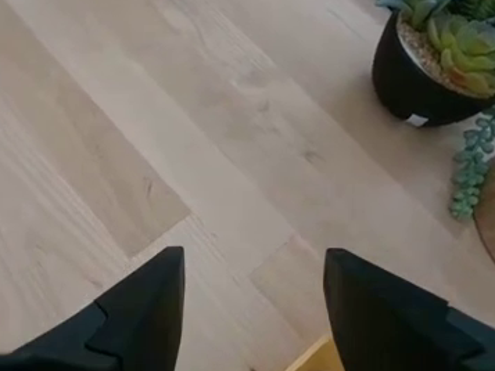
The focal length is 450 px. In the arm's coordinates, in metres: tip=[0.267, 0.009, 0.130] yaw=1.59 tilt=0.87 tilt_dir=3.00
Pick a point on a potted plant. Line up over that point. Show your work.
Potted plant: at (448, 43)
Going straight down, the gripper lands at: (181, 349)
Error right in the picture ≈ 0.162 m
Error up in the picture ≈ 0.187 m
Picture right, in the arm's axes = (cos(yaw), sin(yaw)) = (cos(1.59), sin(1.59)) = (-0.019, 1.000)
Picture up, in the arm's axes = (-sin(yaw), cos(yaw)) = (-1.000, -0.019)
Move = error right · picture right + error up · picture up = 0.162 · (-0.019, 1.000) + 0.187 · (-1.000, -0.019) = (-0.190, 0.158) m
Goal = tip + move = (0.267, 0.009) + (-0.190, 0.158) = (0.077, 0.167) m
Distance to move = √((-0.190)² + 0.158²) = 0.247 m
Lined up before the move (within 0.02 m)? 0.247 ≥ 0.02, so no
